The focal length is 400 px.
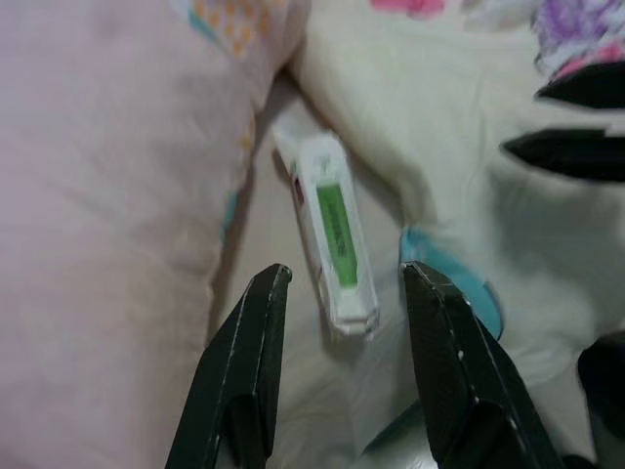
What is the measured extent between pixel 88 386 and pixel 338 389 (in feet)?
0.529

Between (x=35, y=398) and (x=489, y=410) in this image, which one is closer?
(x=489, y=410)

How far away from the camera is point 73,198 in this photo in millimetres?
159

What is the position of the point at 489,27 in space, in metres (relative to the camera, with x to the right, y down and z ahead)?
(0.144, -0.172, 0.332)

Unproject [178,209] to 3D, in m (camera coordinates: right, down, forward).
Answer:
(-0.063, -0.012, 0.184)

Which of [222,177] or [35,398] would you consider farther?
[222,177]

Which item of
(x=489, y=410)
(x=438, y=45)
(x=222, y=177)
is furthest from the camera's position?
(x=438, y=45)

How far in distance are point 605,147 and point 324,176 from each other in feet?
0.506

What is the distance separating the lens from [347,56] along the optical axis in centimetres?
31.9

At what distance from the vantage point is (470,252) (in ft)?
0.750

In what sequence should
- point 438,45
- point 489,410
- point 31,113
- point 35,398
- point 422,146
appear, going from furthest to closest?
point 438,45, point 422,146, point 31,113, point 35,398, point 489,410

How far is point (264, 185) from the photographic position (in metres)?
0.296

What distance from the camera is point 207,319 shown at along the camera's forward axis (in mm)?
192

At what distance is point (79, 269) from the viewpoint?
0.150m

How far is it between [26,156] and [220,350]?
0.459ft

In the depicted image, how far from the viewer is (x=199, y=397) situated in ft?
0.227

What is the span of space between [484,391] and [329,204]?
0.648ft

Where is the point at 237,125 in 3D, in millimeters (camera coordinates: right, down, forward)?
(-46, -65, 238)

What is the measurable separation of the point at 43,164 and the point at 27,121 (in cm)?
2.4

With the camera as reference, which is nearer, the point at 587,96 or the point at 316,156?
the point at 587,96

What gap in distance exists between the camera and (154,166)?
18.3 cm

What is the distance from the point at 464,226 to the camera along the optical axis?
0.766 feet

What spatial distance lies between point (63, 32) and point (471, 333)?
227mm
